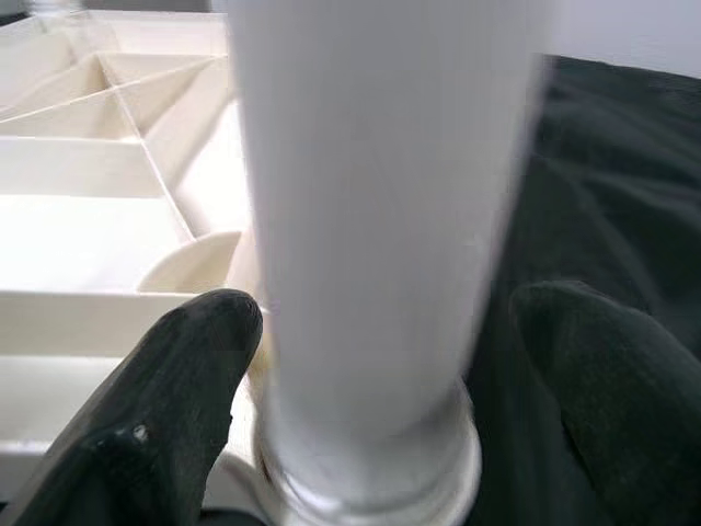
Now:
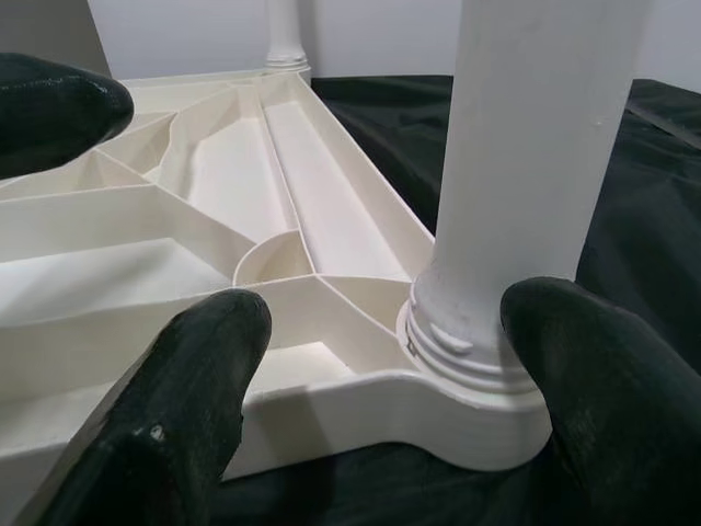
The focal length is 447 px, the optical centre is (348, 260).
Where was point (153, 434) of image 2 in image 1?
on the gripper
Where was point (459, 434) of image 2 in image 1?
out of view
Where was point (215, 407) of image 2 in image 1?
on the gripper
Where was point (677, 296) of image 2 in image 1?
out of view
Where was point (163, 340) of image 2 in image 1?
on the gripper
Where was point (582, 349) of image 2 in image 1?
on the gripper
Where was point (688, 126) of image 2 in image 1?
out of view
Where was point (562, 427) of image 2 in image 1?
on the gripper
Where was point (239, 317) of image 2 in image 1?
on the gripper
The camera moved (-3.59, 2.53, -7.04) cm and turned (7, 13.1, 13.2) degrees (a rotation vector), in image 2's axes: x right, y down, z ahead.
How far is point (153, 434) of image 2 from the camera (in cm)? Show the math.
Same point in image 1: it moves with the camera, so can't triangulate
Depth by eye ≈ 5.6 cm
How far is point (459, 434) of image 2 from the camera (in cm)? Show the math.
Same point in image 1: out of view, so can't triangulate
Depth by eye ≈ 12.0 cm
